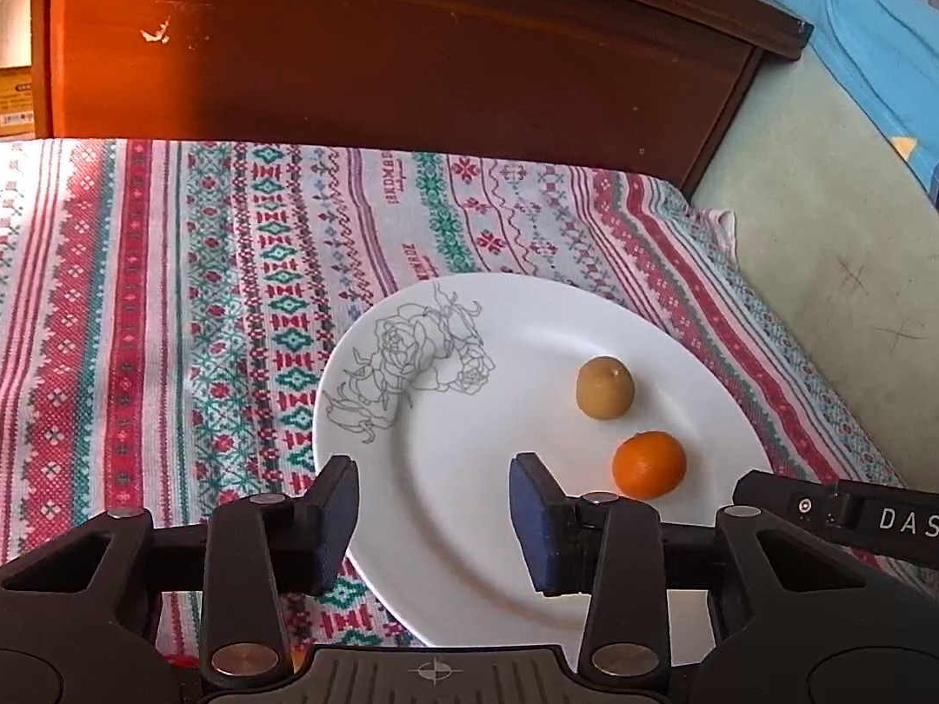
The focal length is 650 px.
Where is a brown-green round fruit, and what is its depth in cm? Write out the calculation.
Pixel: (604, 387)
Opposite edges: (605, 356), (605, 421)
Size in pixels = 421 − 356 = 65 px
Actual size ≈ 2.8 cm
Distance = focal length × actual size ÷ size in pixels = 650 × 2.8 ÷ 65 = 28.0 cm
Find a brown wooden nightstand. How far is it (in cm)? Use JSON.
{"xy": [391, 35], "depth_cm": 32.5}
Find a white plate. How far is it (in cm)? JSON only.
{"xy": [436, 495], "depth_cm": 22.8}
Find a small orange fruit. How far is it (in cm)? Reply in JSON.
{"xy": [649, 464], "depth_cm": 24.0}
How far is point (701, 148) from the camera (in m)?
0.438
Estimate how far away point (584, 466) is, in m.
0.256
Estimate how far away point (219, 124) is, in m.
0.338
